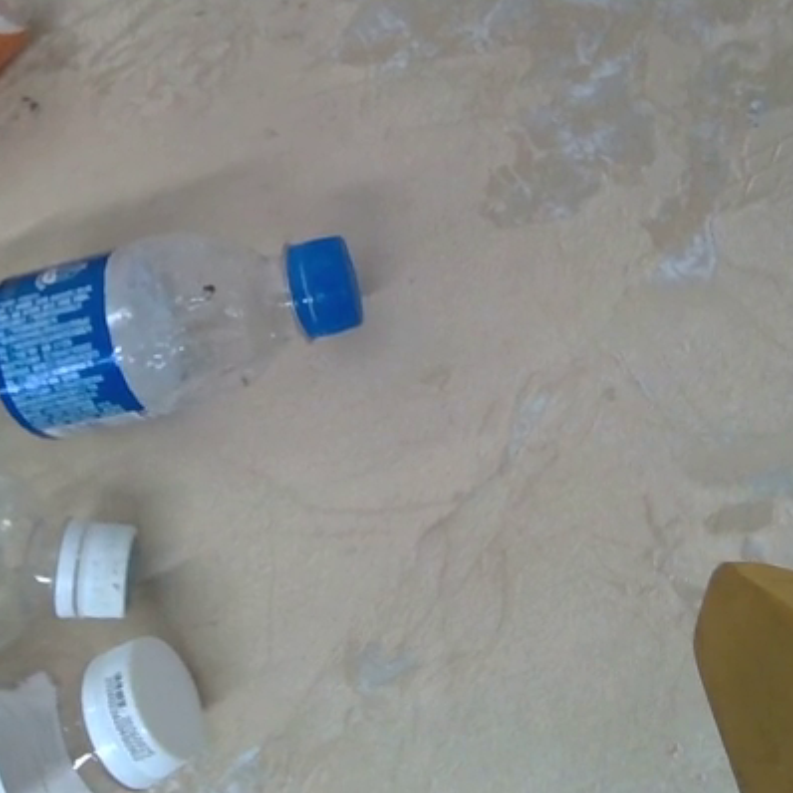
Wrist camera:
Q1. As seen in the frame, on which horizontal side of the white cap located at (140, 700) are the fingertips?
A1. right

Q2. Is it left or right that the blue-capped bottle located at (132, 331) needs to move in order to be horizontally centred in the image?
A2. right

Q3. Would 3 centimeters of travel straight ahead put the fingertips further forward than the white cap located at (140, 700)? True or false?
A3. false

Q4. If the robot picked up the white cap located at (140, 700), which way would it have to carry it in the image to reach the blue-capped bottle, down or up?
A4. up

